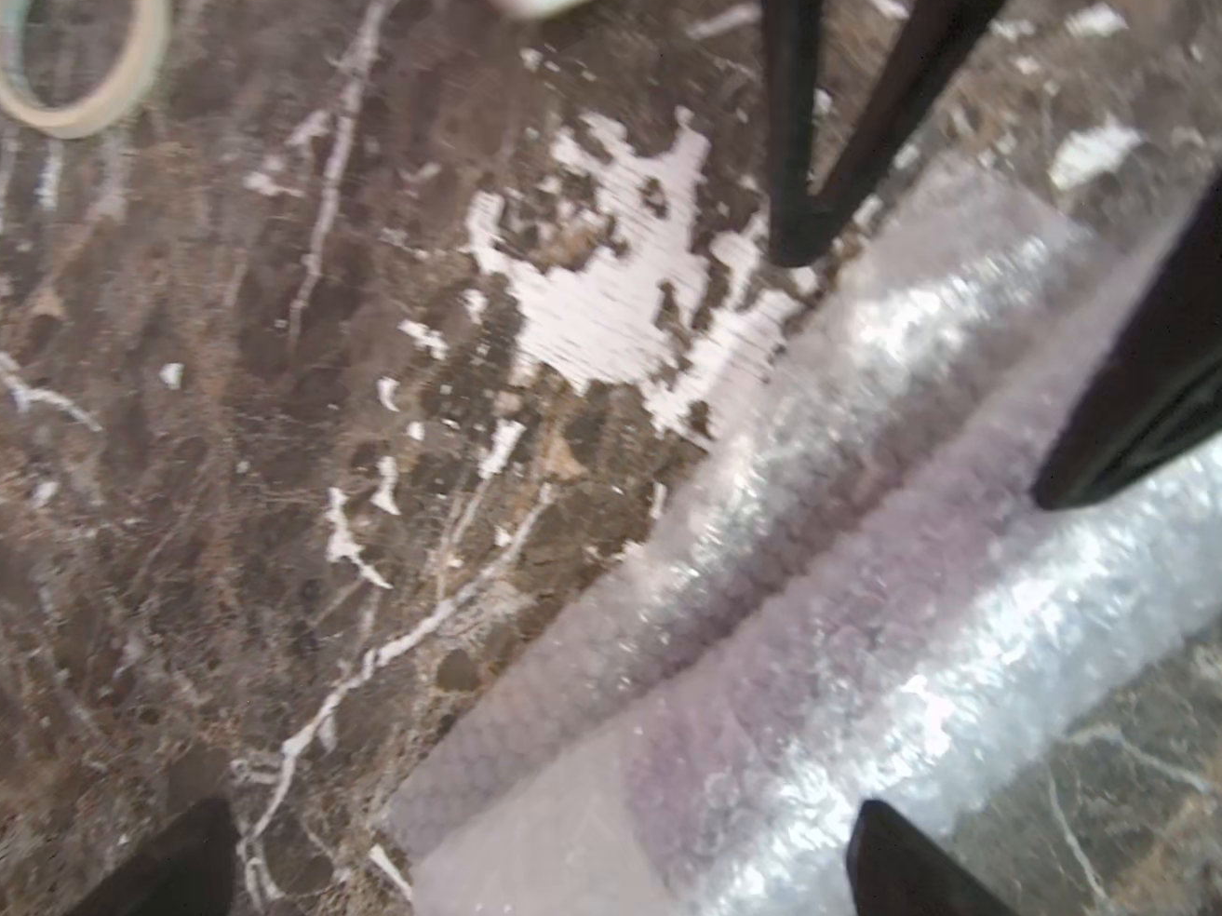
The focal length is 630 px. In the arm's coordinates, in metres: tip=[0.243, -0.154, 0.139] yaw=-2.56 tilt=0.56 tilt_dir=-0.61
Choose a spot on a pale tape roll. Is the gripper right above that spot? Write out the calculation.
Pale tape roll: at (73, 26)
Where the gripper would land: (623, 646)
Offset right in the picture ≈ -0.244 m
Offset up in the picture ≈ 0.253 m
Picture right, in the arm's axes = (cos(yaw), sin(yaw)) = (cos(-2.56), sin(-2.56)) = (-0.836, -0.549)
Picture up, in the arm's axes = (-sin(yaw), cos(yaw)) = (0.549, -0.836)
Move = offset right × picture right + offset up × picture up = -0.244 × (-0.836, -0.549) + 0.253 × (0.549, -0.836) = (0.343, -0.078) m
New position = tip + move = (0.243, -0.154) + (0.343, -0.078) = (0.586, -0.232) m
Distance to move = √(0.343² + (-0.078)²) = 0.352 m
Lined up (within 0.02 m)? 0.352 ≥ 0.02, so no
